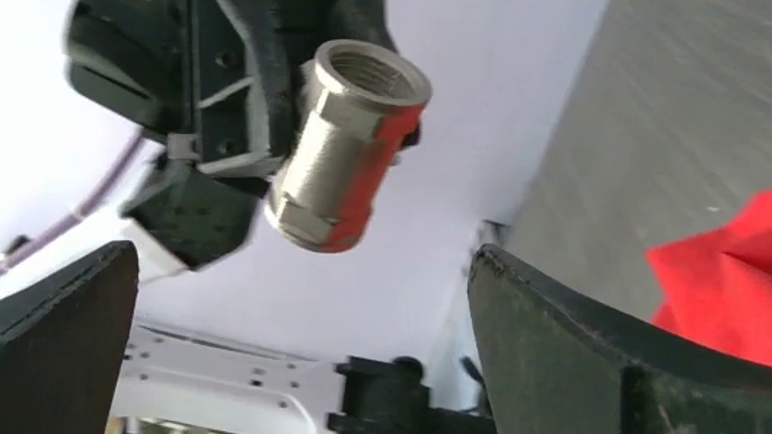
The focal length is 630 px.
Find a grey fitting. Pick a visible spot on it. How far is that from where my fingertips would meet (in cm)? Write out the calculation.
Where the fingertips would meet: pixel (298, 256), depth ≈ 14.9 cm
Grey fitting: pixel (367, 88), depth ≈ 13.7 cm
Forward = object depth - fingertip depth = 13.7 - 14.9 = -1.2 cm
Right of the fingertips ≈ 1.5 cm
Down from the fingertips ≈ -3.8 cm
Distance = √(forward² + right² + down²) = √((-1.2)² + 1.5² + (-3.8)²) = 4.3 cm
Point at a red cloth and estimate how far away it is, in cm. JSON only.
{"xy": [762, 280], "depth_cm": 23.7}
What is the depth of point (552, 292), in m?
0.107
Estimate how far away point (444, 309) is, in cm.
83.5
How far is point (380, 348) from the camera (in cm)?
87.8
